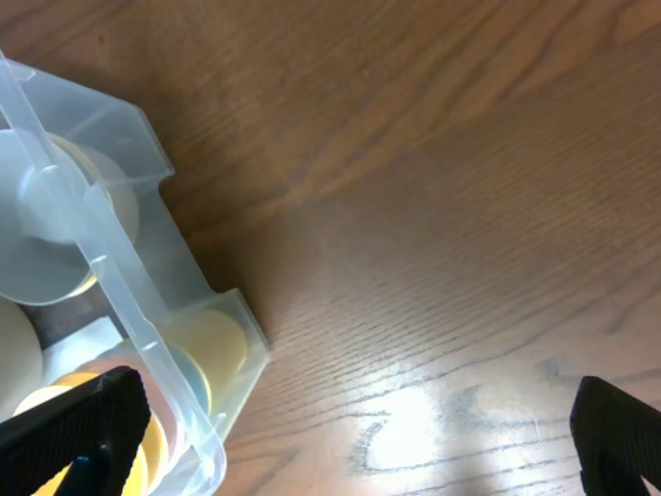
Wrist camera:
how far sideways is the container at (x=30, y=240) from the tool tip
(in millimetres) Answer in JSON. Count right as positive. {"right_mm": -252}
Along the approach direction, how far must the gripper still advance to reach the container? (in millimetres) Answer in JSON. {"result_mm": 242}
